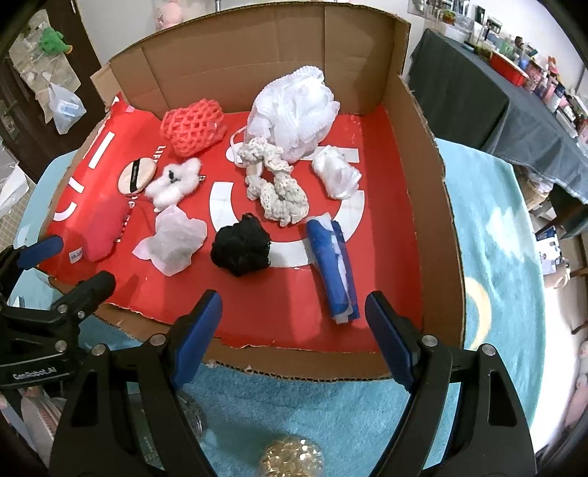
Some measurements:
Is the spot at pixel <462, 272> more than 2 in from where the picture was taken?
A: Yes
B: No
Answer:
A
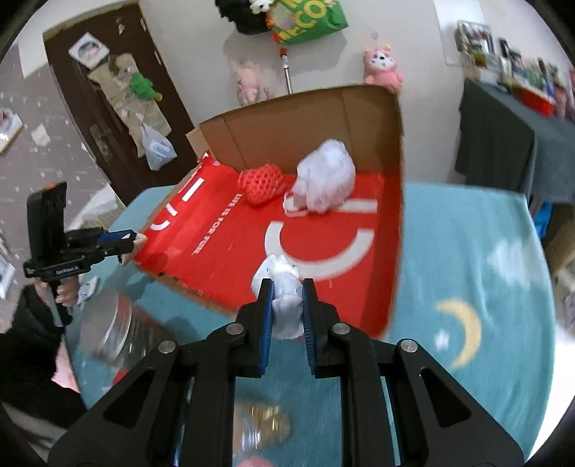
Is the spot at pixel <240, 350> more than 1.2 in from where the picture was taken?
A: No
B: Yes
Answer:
B
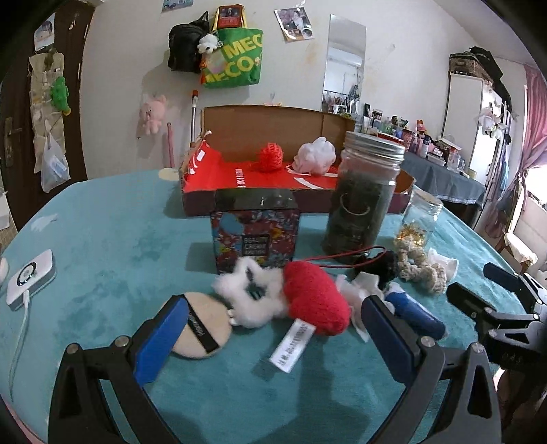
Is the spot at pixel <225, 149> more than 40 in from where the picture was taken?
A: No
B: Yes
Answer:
A
